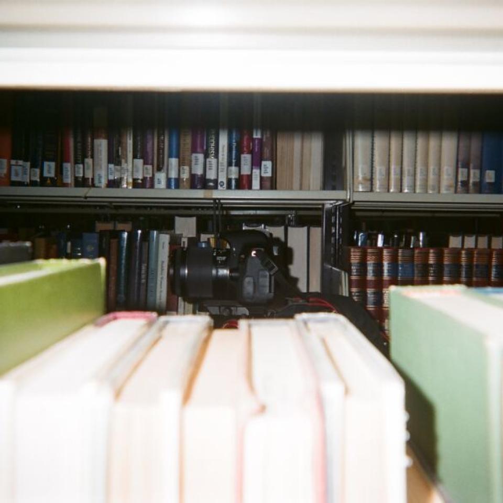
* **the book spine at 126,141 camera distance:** 1.5 meters.
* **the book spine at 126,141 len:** 0.2 meters.
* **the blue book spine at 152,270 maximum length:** 0.2 meters.
